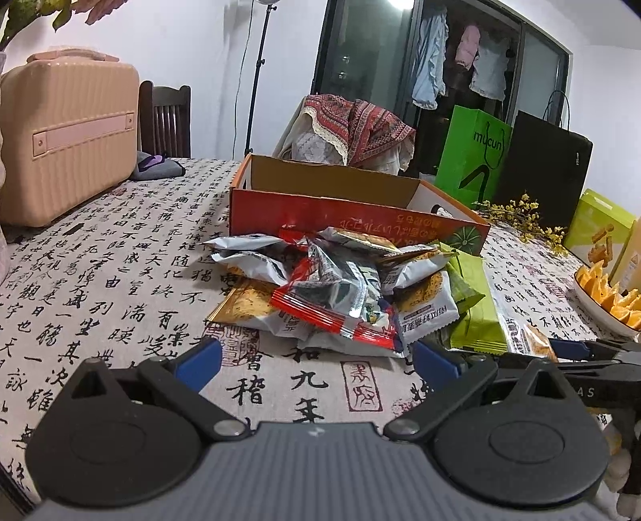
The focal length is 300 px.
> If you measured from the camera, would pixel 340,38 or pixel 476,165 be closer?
Pixel 476,165.
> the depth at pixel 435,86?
7.3 feet.
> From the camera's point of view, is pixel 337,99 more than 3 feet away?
Yes.
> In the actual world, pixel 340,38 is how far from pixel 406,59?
1.7 feet.
